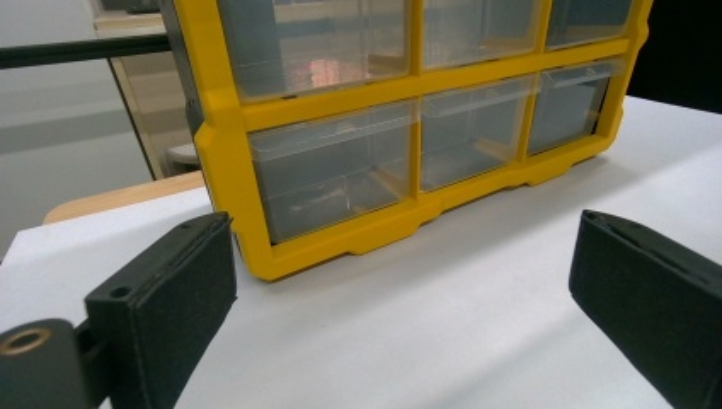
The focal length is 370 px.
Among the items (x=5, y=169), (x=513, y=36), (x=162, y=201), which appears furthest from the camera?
(x=5, y=169)

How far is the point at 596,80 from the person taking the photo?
355 millimetres

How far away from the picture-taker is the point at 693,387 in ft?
0.21

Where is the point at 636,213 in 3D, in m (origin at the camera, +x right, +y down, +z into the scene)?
(0.231, 0.008, 0.309)

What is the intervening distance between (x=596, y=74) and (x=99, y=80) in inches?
50.80

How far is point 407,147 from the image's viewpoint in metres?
0.27

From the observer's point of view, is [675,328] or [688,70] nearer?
[675,328]

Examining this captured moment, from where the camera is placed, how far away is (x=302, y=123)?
21.4cm

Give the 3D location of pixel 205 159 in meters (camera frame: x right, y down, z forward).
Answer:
(-0.082, -0.024, 0.192)

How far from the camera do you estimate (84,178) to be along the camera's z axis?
3.856ft

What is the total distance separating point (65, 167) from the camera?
44.97 inches

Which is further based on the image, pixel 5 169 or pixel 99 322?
pixel 5 169

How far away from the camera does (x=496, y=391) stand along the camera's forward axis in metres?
0.18

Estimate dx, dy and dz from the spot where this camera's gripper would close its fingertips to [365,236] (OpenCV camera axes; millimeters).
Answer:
(-7, 15, 156)

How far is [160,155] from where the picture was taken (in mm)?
1273

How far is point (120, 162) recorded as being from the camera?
3.968ft

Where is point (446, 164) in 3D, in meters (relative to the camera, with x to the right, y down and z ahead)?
(0.070, -0.033, 0.304)

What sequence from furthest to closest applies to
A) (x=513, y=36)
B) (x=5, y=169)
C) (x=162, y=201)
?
1. (x=5, y=169)
2. (x=162, y=201)
3. (x=513, y=36)

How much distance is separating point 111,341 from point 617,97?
44.5 cm

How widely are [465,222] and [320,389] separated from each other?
0.18 metres

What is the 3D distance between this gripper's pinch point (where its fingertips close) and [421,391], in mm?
112

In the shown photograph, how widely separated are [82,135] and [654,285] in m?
1.42

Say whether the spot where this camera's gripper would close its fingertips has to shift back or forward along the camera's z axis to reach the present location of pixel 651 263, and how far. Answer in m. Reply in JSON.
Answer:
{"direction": "back", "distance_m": 0.044}

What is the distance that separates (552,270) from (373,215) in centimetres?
13.1

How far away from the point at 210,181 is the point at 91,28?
117.6cm

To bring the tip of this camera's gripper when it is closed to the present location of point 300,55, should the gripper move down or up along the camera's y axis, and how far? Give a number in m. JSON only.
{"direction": "up", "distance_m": 0.091}

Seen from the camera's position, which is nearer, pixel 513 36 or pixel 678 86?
pixel 513 36
